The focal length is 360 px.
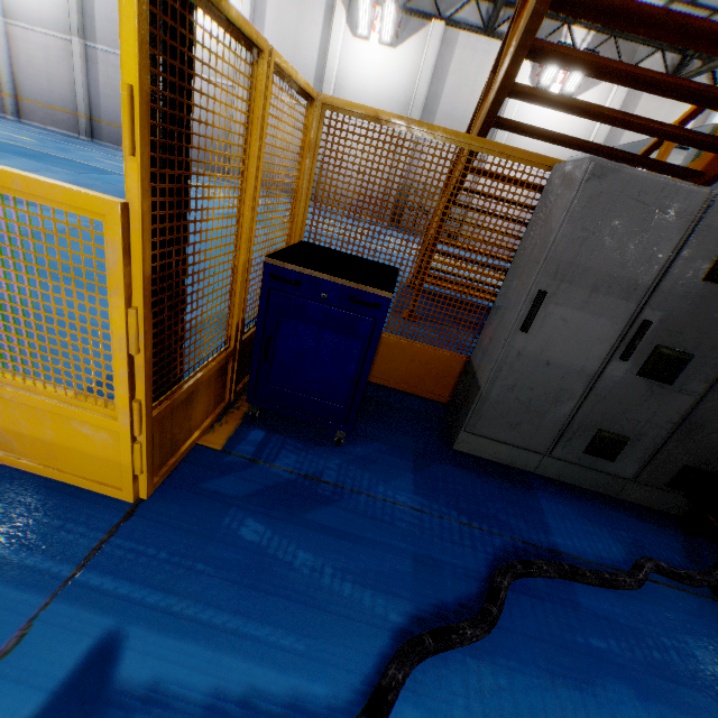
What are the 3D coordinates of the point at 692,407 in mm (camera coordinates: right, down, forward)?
(2368, 346, 2547)

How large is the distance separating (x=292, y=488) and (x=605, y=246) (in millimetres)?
2430

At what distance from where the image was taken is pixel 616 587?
84.0 inches

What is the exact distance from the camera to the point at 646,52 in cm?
1426

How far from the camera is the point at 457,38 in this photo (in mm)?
14875

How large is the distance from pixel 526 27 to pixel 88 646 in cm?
428

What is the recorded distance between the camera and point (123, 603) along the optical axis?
150cm

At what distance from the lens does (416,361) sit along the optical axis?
353cm

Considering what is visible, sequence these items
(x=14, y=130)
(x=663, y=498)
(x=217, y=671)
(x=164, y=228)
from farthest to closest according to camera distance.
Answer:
(x=14, y=130)
(x=663, y=498)
(x=164, y=228)
(x=217, y=671)

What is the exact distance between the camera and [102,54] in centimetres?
1692

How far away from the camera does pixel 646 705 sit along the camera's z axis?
1.65 meters

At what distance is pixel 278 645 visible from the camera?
150 cm

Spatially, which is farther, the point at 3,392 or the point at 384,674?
the point at 3,392

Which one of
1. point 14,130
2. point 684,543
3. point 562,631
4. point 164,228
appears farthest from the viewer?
point 14,130

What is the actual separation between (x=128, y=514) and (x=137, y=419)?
1.85 ft

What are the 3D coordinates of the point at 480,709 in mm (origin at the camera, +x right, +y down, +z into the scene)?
(501, 1444, 1479)

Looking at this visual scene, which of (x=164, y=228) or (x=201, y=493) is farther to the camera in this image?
(x=201, y=493)

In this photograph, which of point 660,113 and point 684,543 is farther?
point 660,113

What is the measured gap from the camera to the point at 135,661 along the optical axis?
4.42ft

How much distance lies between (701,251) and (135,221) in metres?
2.96

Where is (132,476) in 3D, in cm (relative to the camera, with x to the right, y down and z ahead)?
(-114, 59, 181)

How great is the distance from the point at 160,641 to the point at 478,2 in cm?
2084

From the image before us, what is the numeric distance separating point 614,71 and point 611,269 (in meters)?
1.76
